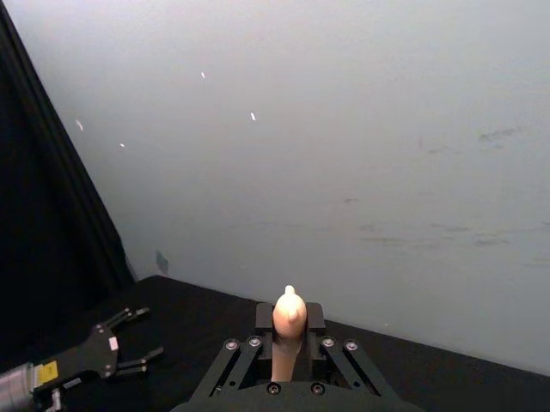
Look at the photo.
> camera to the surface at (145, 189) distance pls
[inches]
approximately 31.7 in
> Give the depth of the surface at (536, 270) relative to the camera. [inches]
approximately 13.8 in
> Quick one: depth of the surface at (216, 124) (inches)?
approximately 22.2 in
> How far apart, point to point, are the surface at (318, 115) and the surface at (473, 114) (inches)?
approximately 7.0 in
